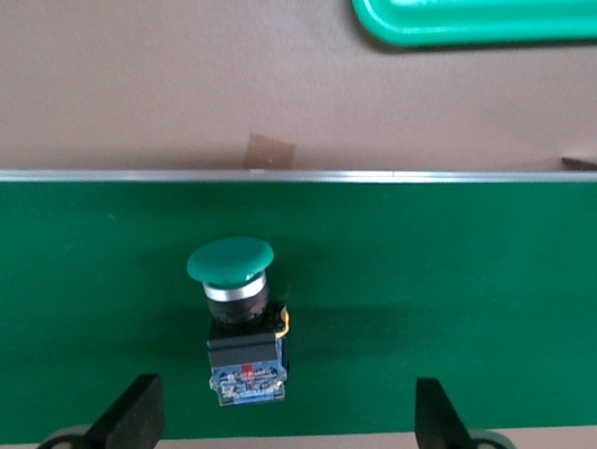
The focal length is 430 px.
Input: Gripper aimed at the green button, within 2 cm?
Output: Nope.
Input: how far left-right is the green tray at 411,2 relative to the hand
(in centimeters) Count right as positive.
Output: 6
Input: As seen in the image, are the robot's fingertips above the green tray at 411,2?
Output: Nope.
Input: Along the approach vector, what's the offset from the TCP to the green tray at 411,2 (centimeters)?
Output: 10
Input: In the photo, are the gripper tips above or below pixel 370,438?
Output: Above.
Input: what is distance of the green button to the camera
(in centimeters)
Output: 19
